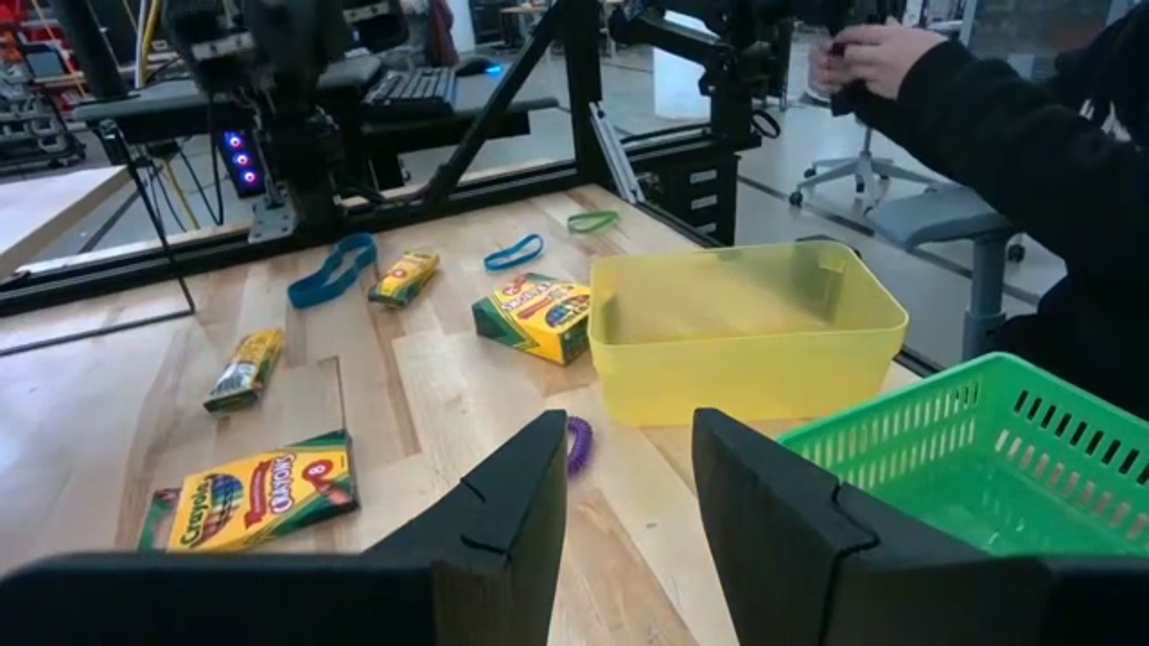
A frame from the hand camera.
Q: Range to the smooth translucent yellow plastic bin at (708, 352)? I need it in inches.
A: 13.1
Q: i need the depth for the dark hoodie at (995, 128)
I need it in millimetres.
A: 447
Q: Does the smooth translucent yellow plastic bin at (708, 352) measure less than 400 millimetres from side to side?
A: yes
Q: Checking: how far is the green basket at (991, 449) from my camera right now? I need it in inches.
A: 12.4
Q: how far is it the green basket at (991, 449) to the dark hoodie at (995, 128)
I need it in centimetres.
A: 27.6
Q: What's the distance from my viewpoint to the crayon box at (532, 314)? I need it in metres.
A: 0.458
